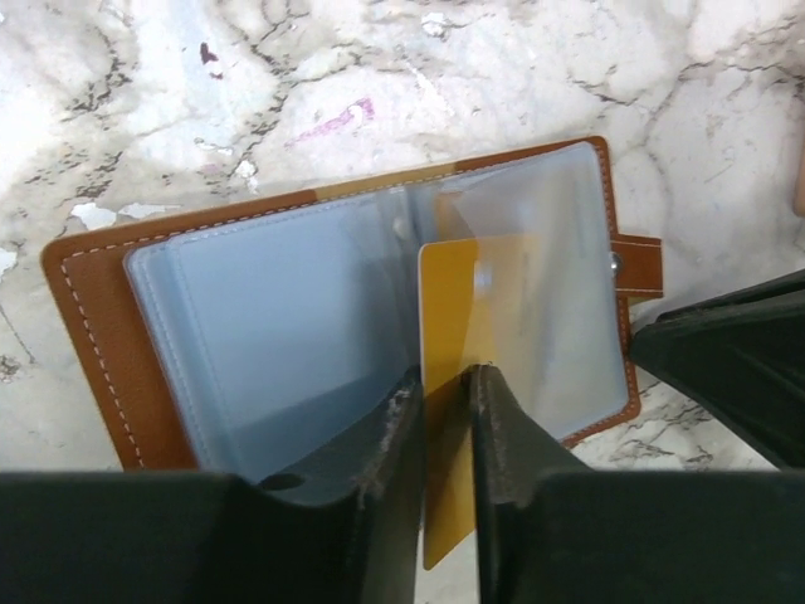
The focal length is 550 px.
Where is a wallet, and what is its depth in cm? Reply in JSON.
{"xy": [239, 307], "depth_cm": 13.1}
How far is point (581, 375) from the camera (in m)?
0.19
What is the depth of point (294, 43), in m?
0.14
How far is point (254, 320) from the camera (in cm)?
13.3
